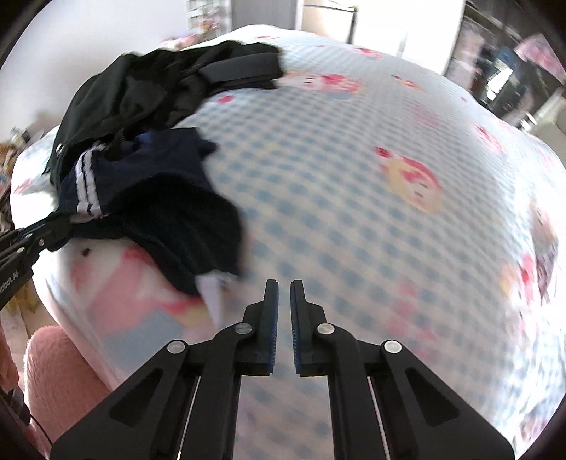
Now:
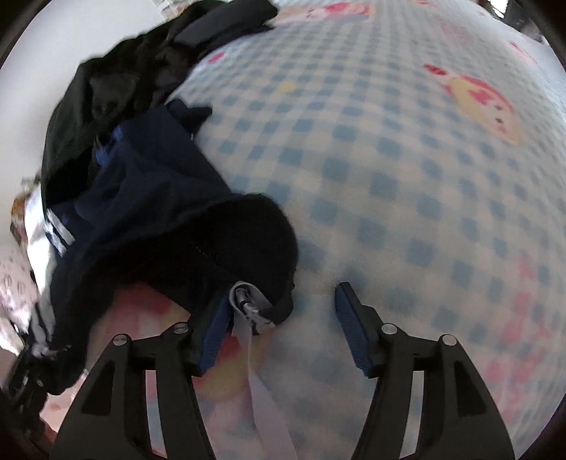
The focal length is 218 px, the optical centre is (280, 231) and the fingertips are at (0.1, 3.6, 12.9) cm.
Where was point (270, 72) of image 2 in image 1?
[264, 131]
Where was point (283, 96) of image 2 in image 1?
[268, 154]
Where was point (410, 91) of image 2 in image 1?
[354, 168]
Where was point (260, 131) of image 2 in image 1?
[246, 174]
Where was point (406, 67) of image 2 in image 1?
[359, 148]
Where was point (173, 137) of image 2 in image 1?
[187, 155]
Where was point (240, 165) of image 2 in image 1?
[228, 192]
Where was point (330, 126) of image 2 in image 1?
[290, 183]
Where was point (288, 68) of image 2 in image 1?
[277, 131]
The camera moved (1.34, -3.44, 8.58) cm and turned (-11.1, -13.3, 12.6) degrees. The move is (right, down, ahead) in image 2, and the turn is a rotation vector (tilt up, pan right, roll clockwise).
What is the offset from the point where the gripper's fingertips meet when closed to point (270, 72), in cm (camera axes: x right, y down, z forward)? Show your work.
Same point in image 1: (264, 131)
Lens distortion: too large to triangulate
Depth ≈ 19.6 cm
Right of the camera ≈ -1.2 cm
Down from the camera ≈ -17.7 cm
From the fingertips = (right, down, depth) - fingertips = (-1.2, -17.7, 19.6) - (0.1, 3.6, 12.9) = (-1.3, -21.3, 6.7) cm
Would closing now pinch that exact spot? no
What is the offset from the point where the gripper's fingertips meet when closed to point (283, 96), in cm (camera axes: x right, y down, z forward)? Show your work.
Same point in image 1: (268, 154)
Lens distortion: too large to triangulate
Depth ≈ 17.1 cm
Right of the camera ≈ 0.3 cm
Down from the camera ≈ -12.2 cm
From the fingertips = (right, down, depth) - fingertips = (0.3, -12.2, 17.1) - (0.1, 3.6, 12.9) = (0.2, -15.8, 4.2) cm
Would closing now pinch that exact spot? no
